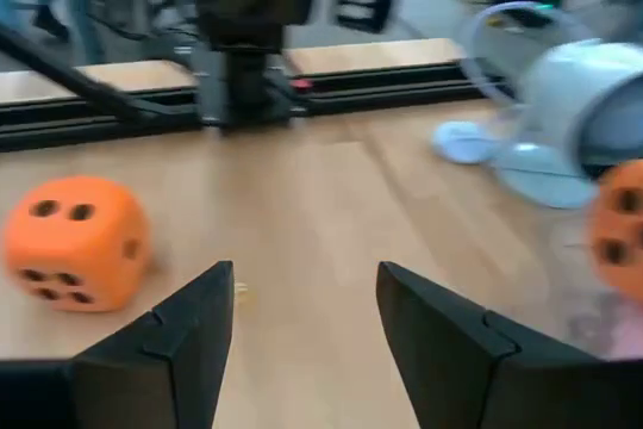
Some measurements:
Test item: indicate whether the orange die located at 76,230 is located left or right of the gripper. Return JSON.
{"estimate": "left"}
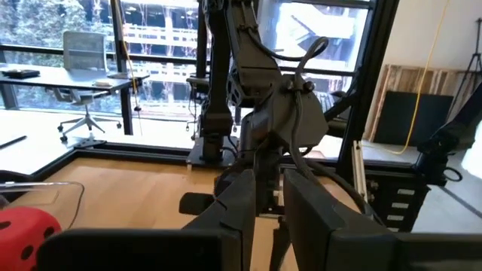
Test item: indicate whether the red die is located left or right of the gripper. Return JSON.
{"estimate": "left"}
